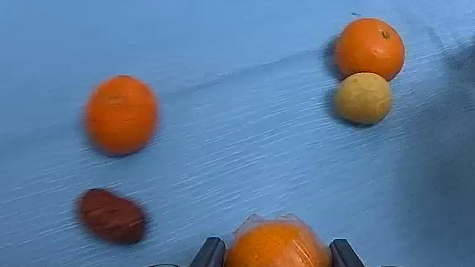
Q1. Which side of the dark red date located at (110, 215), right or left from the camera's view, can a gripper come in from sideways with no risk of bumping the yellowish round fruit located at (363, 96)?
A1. Left

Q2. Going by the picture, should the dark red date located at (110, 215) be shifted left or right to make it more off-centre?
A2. Left

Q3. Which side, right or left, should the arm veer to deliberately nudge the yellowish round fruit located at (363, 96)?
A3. Right

